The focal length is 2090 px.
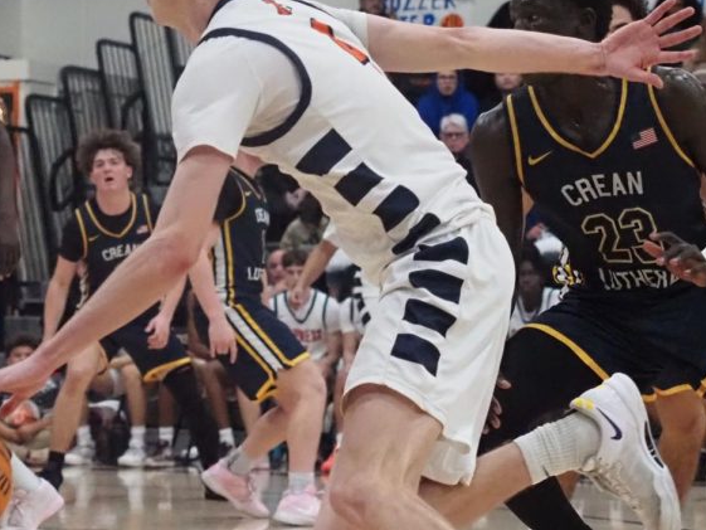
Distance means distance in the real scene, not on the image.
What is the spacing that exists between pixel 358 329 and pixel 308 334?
0.36m

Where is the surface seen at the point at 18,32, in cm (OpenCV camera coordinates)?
(-351, -244, 2192)

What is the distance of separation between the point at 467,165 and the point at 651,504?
10.8 meters

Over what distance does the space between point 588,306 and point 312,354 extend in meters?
9.38

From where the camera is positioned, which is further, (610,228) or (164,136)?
(164,136)

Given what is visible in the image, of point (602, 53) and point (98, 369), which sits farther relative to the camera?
point (98, 369)

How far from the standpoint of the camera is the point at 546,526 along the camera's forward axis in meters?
5.51

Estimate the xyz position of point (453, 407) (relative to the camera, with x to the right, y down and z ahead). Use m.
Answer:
(0.20, 0.28, 4.17)

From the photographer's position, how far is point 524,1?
216 inches

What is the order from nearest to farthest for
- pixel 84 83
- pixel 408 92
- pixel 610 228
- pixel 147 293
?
1. pixel 147 293
2. pixel 610 228
3. pixel 408 92
4. pixel 84 83

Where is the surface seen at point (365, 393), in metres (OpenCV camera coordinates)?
(0.03, 0.26, 4.15)

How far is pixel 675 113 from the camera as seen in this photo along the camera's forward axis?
567cm

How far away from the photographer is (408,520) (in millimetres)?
4038

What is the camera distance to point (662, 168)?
18.8 feet

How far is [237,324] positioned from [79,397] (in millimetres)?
1538

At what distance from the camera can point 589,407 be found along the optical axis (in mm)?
5412

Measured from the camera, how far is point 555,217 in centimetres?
583

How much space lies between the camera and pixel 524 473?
5090 mm

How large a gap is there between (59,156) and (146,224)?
9.44m

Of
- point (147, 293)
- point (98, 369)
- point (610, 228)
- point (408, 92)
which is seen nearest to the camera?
point (147, 293)

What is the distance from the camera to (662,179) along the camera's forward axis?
5.74 metres

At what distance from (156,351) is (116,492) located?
1.49 metres

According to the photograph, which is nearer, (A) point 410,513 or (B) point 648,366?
(A) point 410,513
